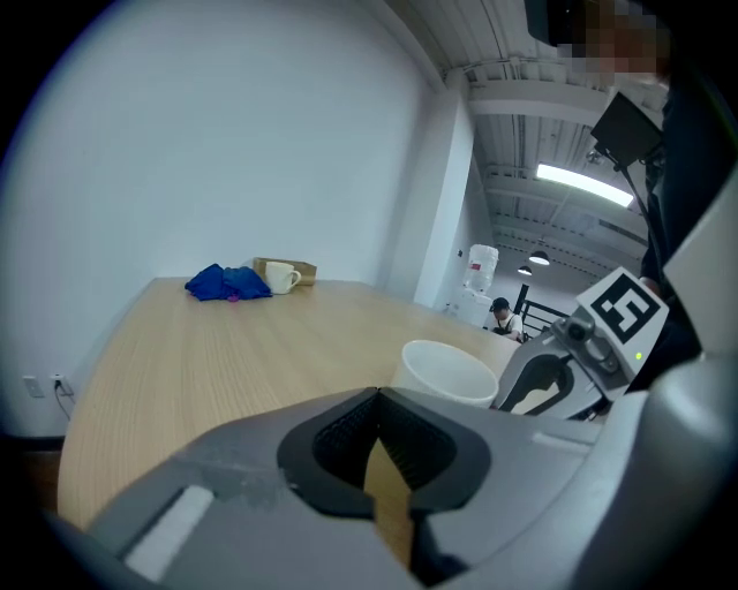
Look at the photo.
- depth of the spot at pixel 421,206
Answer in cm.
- 113 centimetres.
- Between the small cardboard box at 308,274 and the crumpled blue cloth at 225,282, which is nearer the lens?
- The crumpled blue cloth.
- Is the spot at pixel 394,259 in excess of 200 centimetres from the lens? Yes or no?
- No.
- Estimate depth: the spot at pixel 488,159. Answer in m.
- 1.94 metres.
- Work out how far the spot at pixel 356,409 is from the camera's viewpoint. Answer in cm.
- 8 centimetres.
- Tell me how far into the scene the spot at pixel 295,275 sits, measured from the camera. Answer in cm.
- 53 centimetres.
